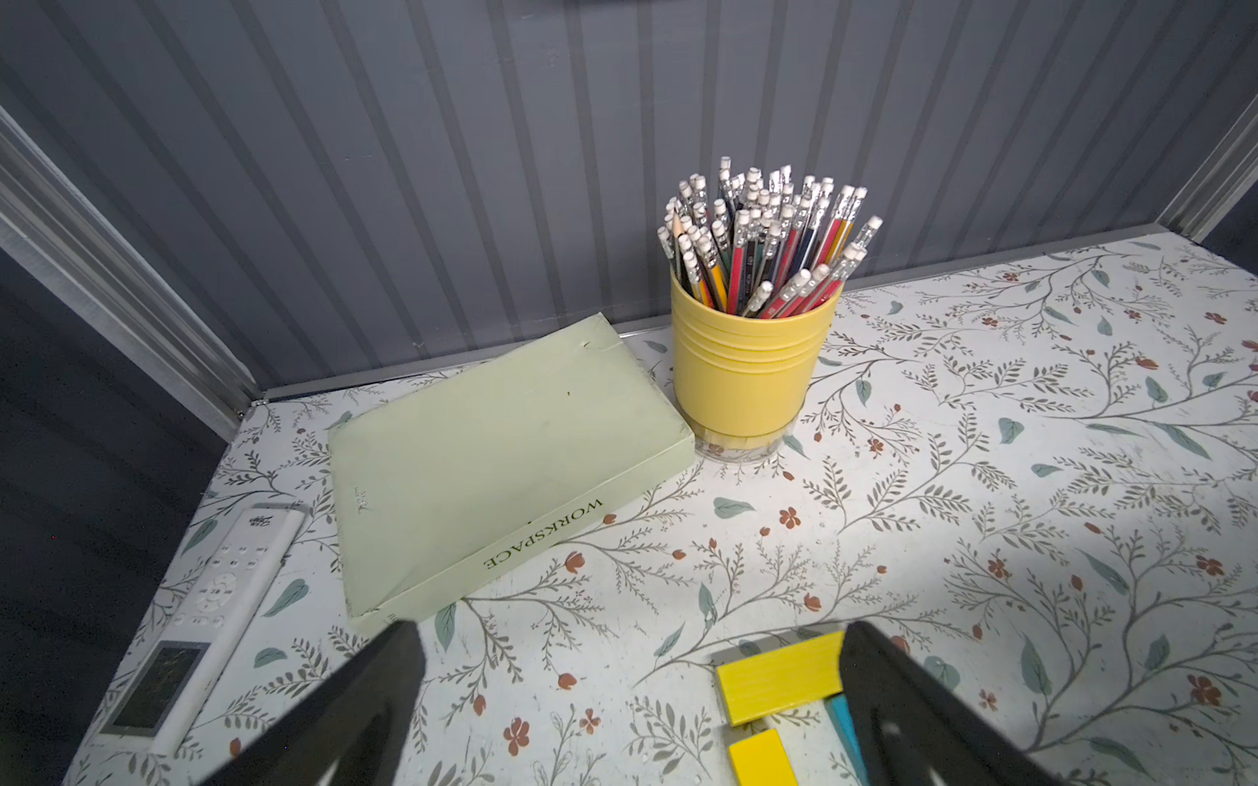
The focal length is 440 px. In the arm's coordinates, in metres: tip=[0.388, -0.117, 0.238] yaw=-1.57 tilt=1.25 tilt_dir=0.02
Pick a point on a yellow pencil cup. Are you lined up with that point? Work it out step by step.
Yellow pencil cup: pixel (744, 364)
Spot straight below the gripper: (650, 774)
Gap right in the picture ≈ 0.071 m
Gap up in the picture ≈ 0.186 m
Picture right, in the arm's axes = (cos(yaw), sin(yaw)) = (cos(-1.57), sin(-1.57)) = (0.001, -1.000)
Picture up, in the arm's axes = (-sin(yaw), cos(yaw)) = (1.000, 0.001)
Move = gap right × picture right + gap up × picture up = 0.071 × (0.001, -1.000) + 0.186 × (1.000, 0.001) = (0.186, -0.071) m
Goal = tip + move = (0.388, -0.117) + (0.186, -0.071) = (0.574, -0.188) m
Length of the move = √(0.186² + (-0.071)²) = 0.199 m
Lined up (within 0.02 m)? 0.199 ≥ 0.02, so no
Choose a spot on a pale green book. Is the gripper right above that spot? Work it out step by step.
Pale green book: pixel (500, 460)
Spot straight below the gripper: (650, 774)
Gap right in the picture ≈ -0.114 m
Gap up in the picture ≈ 0.182 m
Picture right, in the arm's axes = (cos(yaw), sin(yaw)) = (cos(-1.57), sin(-1.57)) = (0.001, -1.000)
Picture up, in the arm's axes = (-sin(yaw), cos(yaw)) = (1.000, 0.001)
Move = gap right × picture right + gap up × picture up = -0.114 × (0.001, -1.000) + 0.182 × (1.000, 0.001) = (0.182, 0.114) m
Goal = tip + move = (0.388, -0.117) + (0.182, 0.114) = (0.570, -0.003) m
Length of the move = √(0.182² + 0.114²) = 0.215 m
Lined up (within 0.02 m)? 0.215 ≥ 0.02, so no
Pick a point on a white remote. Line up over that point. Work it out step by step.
White remote: pixel (151, 722)
Spot straight below the gripper: (650, 774)
Gap right in the picture ≈ -0.315 m
Gap up in the picture ≈ 0.024 m
Picture right, in the arm's axes = (cos(yaw), sin(yaw)) = (cos(-1.57), sin(-1.57)) = (0.001, -1.000)
Picture up, in the arm's axes = (-sin(yaw), cos(yaw)) = (1.000, 0.001)
Move = gap right × picture right + gap up × picture up = -0.315 × (0.001, -1.000) + 0.024 × (1.000, 0.001) = (0.024, 0.315) m
Goal = tip + move = (0.388, -0.117) + (0.024, 0.315) = (0.412, 0.198) m
Length of the move = √(0.024² + 0.315²) = 0.316 m
Lined up before the move (within 0.02 m)? 0.316 ≥ 0.02, so no
